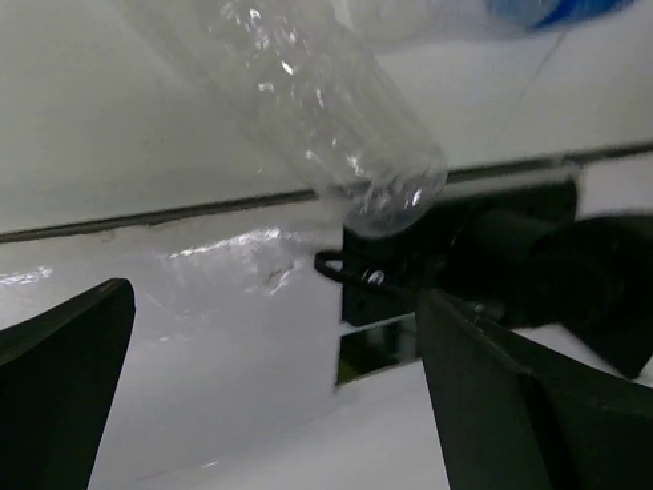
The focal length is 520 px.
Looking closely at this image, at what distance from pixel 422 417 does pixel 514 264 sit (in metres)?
0.164

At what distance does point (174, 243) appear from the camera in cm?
25.7

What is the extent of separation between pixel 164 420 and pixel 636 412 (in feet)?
0.878

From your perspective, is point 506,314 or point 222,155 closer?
point 222,155

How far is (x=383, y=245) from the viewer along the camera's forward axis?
317 millimetres

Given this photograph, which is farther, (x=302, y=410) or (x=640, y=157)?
(x=640, y=157)

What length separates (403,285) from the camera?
1.097ft

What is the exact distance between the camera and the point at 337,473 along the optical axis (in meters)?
0.371

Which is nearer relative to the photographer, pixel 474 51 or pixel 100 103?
pixel 100 103

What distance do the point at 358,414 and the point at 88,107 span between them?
0.259 metres

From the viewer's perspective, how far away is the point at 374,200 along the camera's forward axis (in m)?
0.313

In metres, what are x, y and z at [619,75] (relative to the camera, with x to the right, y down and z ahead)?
(0.216, -0.126, 0.396)

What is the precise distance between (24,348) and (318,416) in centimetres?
27.4

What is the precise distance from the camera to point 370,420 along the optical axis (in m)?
0.371

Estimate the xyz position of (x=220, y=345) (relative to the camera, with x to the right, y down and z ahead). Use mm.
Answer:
(-59, 56, 288)

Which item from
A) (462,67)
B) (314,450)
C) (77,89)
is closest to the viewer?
(77,89)

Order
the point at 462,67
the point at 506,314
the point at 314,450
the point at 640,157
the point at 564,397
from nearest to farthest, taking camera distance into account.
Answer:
the point at 564,397, the point at 506,314, the point at 462,67, the point at 314,450, the point at 640,157

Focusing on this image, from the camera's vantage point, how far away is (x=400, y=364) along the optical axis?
1.217 feet

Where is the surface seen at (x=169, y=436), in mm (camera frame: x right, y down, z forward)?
(-89, 108, 290)

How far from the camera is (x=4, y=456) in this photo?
0.273ft

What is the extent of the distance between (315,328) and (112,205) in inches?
5.53

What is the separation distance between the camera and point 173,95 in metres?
0.240

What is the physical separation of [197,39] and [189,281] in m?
0.119
